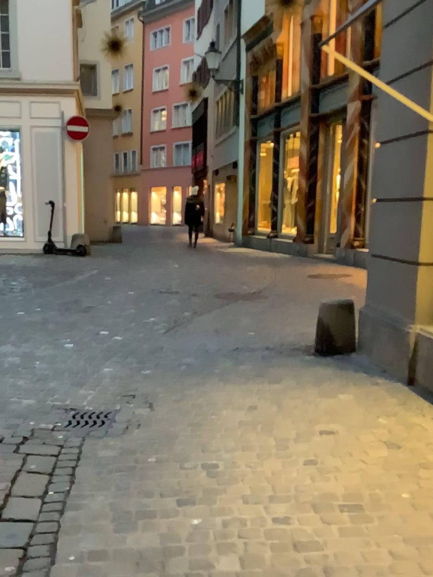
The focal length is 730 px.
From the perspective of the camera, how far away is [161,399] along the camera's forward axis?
4.52 metres

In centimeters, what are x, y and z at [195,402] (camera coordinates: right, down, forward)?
(-13, 70, 444)

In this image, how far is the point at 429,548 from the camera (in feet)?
8.40

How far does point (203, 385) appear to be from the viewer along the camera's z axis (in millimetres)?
4820

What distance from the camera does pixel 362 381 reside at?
4.86 meters

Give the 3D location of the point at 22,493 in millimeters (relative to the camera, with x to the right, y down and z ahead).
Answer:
(-842, 887, 3078)

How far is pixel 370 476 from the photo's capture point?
326 centimetres

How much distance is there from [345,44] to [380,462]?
7.11 feet

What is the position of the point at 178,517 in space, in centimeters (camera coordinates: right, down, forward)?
(-15, 92, 287)

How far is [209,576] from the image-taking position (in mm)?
2397

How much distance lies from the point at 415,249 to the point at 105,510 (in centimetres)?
285

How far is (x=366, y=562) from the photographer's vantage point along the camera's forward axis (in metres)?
2.47

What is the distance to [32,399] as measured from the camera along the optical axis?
176 inches

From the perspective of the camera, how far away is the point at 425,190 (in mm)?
4786
